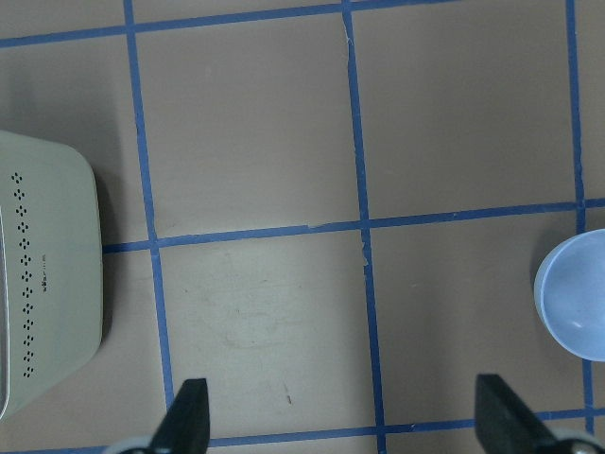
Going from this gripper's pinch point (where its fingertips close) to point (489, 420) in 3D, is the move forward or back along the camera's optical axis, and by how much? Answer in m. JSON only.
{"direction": "back", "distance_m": 0.026}

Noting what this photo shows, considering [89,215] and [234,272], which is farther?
[234,272]

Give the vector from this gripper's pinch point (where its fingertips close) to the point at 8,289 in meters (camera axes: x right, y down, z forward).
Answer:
(-0.238, -0.011, 0.171)

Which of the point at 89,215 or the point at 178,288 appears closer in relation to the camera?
the point at 89,215

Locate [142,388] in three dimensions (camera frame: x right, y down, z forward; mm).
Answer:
(-188, 184, 507)

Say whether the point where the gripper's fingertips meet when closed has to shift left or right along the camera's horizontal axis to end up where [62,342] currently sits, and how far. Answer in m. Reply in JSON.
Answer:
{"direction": "left", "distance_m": 0.237}

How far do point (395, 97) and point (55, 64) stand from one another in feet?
1.24

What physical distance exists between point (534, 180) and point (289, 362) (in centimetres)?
34.2

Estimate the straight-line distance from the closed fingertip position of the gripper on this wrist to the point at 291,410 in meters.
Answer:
0.38

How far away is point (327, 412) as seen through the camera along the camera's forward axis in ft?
1.66

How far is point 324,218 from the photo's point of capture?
492 millimetres

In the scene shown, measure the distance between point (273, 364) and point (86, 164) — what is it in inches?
11.85

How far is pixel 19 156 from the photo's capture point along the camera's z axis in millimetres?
360

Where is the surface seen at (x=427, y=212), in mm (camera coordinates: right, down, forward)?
(137, -18, 490)

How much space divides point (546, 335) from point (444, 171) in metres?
0.22

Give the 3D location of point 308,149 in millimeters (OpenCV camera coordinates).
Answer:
(4, -88, 487)

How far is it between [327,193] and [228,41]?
19.9 cm

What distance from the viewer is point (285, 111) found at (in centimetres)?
48.5

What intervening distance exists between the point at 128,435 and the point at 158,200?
27.6 cm

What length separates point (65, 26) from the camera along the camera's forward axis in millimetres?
483

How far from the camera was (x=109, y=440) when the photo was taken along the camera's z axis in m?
0.51

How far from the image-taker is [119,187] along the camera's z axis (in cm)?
49.3

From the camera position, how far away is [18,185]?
1.149 ft

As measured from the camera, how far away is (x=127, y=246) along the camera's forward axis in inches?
19.53
